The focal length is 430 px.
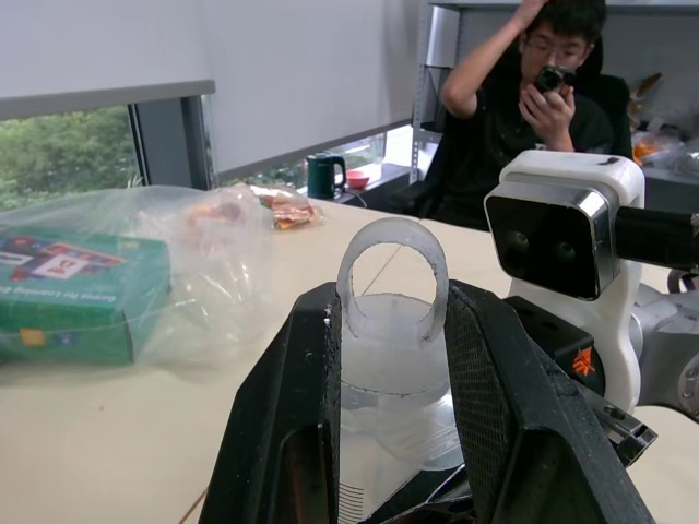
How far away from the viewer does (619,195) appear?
13.1 cm

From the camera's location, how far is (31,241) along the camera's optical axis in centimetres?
40.4

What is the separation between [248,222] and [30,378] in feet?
0.779

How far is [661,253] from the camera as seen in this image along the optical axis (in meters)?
0.126

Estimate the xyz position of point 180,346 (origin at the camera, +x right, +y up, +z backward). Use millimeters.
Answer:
(-150, -75, -393)

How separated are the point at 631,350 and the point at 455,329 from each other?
10.7 centimetres

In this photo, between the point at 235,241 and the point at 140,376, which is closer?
the point at 140,376

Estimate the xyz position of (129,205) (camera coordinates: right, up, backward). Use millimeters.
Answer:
(-232, 62, -461)

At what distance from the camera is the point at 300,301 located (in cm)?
8.5

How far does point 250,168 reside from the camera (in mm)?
1124

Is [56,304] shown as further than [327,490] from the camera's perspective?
Yes

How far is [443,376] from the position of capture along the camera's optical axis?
101 millimetres

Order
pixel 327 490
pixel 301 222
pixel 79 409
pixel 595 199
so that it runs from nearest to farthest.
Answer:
pixel 327 490, pixel 595 199, pixel 79 409, pixel 301 222

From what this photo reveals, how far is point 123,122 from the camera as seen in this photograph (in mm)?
1045

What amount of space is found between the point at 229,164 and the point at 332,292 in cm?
104.4

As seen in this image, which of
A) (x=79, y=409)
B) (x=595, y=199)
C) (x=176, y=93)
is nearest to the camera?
(x=595, y=199)

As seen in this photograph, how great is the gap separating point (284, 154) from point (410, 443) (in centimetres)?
118.3

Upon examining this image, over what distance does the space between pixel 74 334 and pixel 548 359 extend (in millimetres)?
381

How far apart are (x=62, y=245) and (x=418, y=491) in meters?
0.426

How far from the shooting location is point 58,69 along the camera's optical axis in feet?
2.214

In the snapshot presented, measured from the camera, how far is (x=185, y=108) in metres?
0.956

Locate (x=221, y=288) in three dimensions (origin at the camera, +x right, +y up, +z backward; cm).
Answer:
(-12.8, -2.6, -44.5)

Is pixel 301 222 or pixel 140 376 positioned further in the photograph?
pixel 301 222
